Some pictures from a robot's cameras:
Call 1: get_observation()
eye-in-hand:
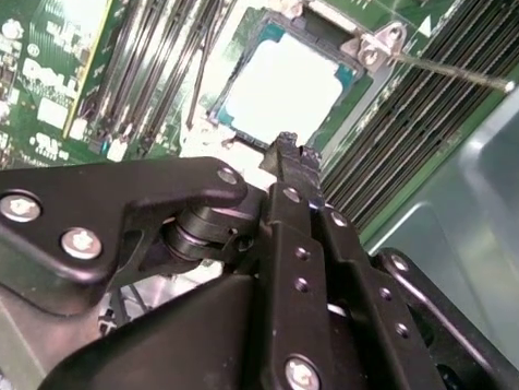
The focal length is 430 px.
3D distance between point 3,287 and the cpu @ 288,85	15.1 cm
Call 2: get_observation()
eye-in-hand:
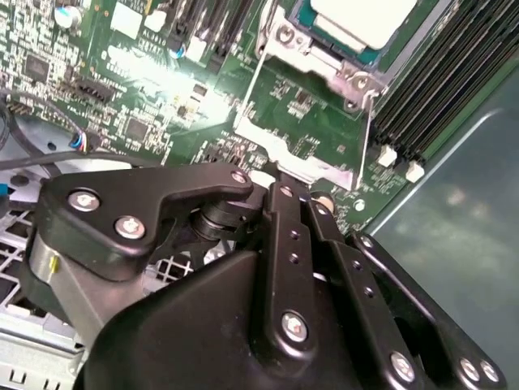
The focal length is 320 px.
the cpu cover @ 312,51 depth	15.9 cm
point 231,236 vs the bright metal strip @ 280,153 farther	The bright metal strip @ 280,153
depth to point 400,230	19.8 cm
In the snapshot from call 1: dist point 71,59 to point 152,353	17.8 cm
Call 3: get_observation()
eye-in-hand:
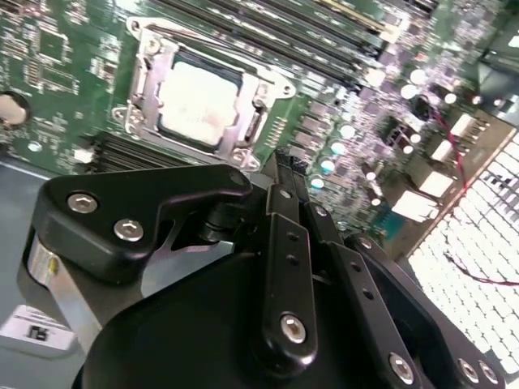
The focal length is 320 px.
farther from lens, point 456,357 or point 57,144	Point 57,144
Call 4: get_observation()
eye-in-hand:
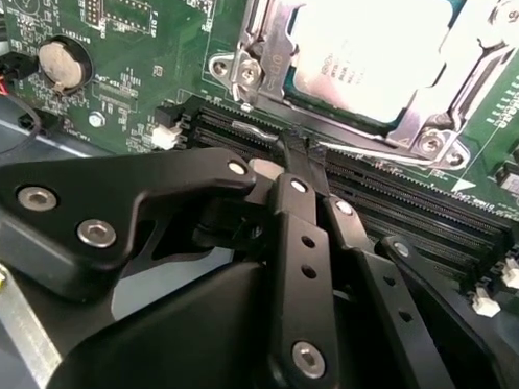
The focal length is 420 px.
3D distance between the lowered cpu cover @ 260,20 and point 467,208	10.5 cm
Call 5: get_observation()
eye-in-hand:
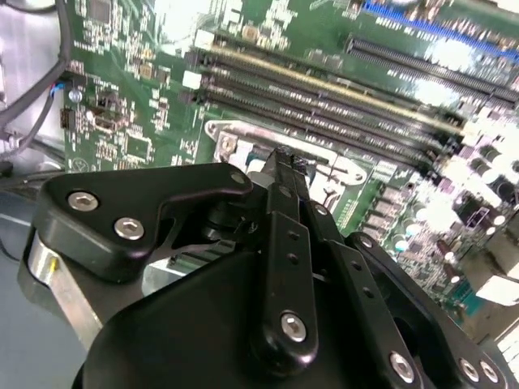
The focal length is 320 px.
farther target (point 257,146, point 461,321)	Point 461,321
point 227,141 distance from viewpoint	19.3 cm
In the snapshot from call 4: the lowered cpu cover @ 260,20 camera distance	13.6 cm
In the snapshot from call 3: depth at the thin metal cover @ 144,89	19.4 cm
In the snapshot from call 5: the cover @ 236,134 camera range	19.3 cm
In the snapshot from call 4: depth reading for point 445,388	6.9 cm
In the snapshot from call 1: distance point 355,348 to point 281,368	2.9 cm
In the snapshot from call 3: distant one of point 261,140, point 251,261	Point 261,140
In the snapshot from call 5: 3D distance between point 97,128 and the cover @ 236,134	9.3 cm
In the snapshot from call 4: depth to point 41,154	19.3 cm
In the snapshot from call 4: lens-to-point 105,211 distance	7.7 cm
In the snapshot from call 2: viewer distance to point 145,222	7.4 cm
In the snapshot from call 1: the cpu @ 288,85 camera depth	19.4 cm
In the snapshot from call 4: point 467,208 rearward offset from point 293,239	6.9 cm
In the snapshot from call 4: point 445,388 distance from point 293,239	3.9 cm
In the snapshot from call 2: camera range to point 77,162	21.6 cm
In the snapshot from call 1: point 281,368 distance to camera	6.1 cm
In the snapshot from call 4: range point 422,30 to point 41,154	16.9 cm
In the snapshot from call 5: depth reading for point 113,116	19.4 cm
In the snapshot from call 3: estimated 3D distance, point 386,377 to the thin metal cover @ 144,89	18.9 cm
